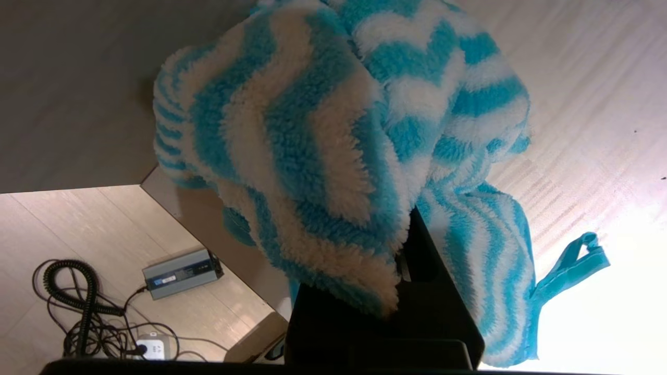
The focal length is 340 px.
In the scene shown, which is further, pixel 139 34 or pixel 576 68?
pixel 576 68

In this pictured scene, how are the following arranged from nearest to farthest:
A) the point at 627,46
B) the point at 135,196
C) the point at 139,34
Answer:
the point at 139,34, the point at 627,46, the point at 135,196

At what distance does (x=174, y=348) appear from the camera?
3.358 feet

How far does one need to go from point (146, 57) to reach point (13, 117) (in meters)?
0.05

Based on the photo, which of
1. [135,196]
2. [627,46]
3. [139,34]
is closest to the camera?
[139,34]

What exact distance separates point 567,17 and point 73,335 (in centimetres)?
136.0

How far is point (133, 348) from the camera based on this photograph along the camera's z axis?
1011mm

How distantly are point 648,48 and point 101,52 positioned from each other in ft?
1.06

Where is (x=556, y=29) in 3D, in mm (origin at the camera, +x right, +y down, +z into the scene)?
(150, -110, 226)

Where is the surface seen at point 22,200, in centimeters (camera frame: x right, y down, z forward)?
(-91.6, 2.4, 98.4)

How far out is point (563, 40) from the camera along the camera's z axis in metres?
0.23

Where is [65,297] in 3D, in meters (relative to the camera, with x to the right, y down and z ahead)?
(-0.811, 0.316, 1.012)

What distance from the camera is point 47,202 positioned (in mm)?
978

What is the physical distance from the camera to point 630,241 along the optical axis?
23.9 cm

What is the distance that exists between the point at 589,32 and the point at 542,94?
5.2 centimetres

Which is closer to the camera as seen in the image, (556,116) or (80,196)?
(556,116)

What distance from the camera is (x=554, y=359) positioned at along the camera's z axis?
24.5 cm

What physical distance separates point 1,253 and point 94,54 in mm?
1279

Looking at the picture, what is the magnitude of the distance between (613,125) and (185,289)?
3.423 ft

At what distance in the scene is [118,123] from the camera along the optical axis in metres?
0.17

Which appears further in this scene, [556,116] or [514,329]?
[556,116]

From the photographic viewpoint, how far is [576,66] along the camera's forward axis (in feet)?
0.75

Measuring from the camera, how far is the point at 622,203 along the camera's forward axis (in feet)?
0.78
